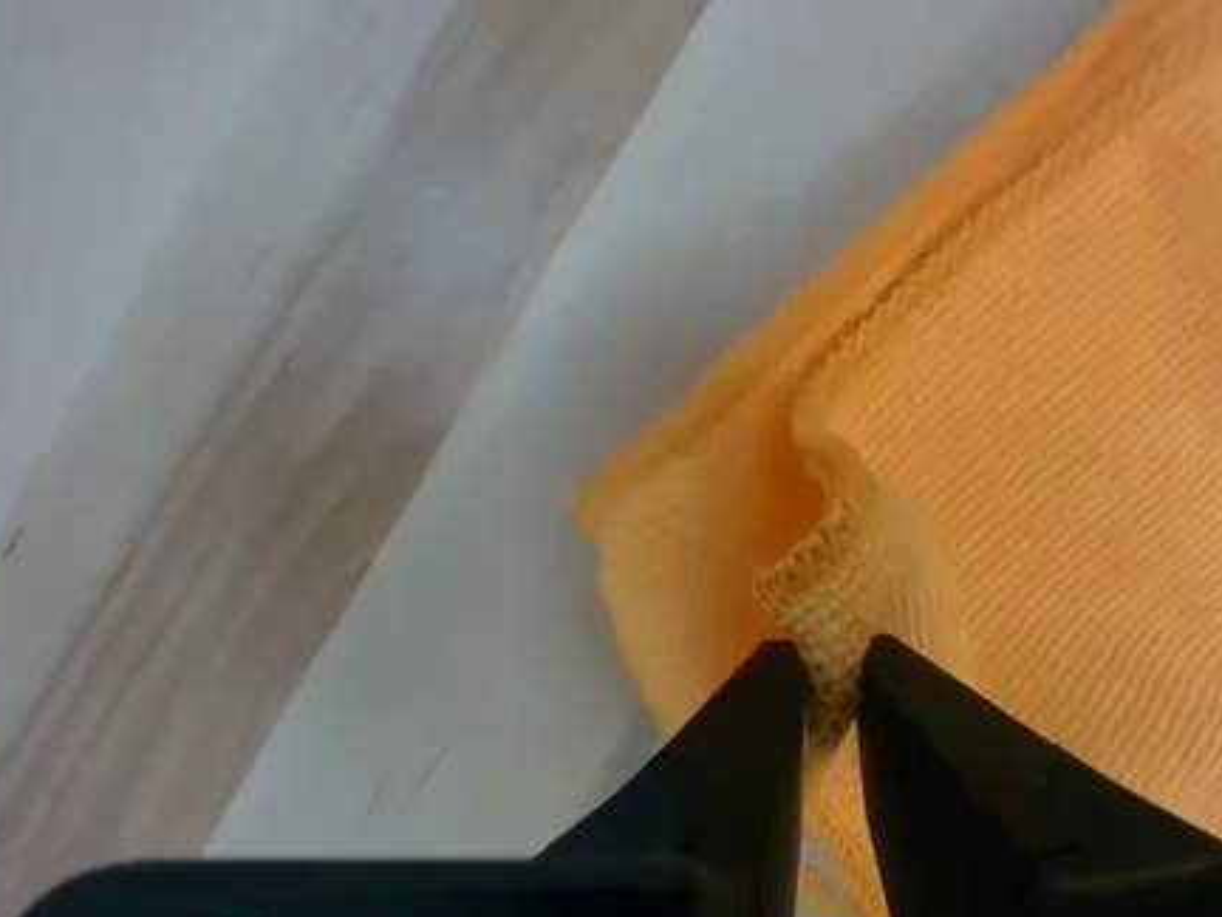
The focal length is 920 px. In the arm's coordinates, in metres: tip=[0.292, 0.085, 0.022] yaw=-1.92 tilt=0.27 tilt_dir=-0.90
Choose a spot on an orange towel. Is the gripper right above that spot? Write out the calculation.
Orange towel: pixel (1166, 437)
Spot straight below the gripper: (785, 631)
Error right in the image ≈ 0.056 m
Error up in the image ≈ 0.028 m
Image right, in the arm's axes = (cos(yaw), sin(yaw)) = (cos(-1.92), sin(-1.92)) = (-0.342, -0.940)
Image up, in the arm's axes = (-sin(yaw), cos(yaw)) = (0.940, -0.342)
Move = error right · image right + error up · image up = 0.056 · (-0.342, -0.940) + 0.028 · (0.940, -0.342) = (0.007, -0.062) m
New position = tip + move = (0.292, 0.085) + (0.007, -0.062) = (0.299, 0.023) m
Distance to move = √(0.007² + (-0.062)²) = 0.062 m
Lined up (within 0.02 m)? 0.062 ≥ 0.02, so no
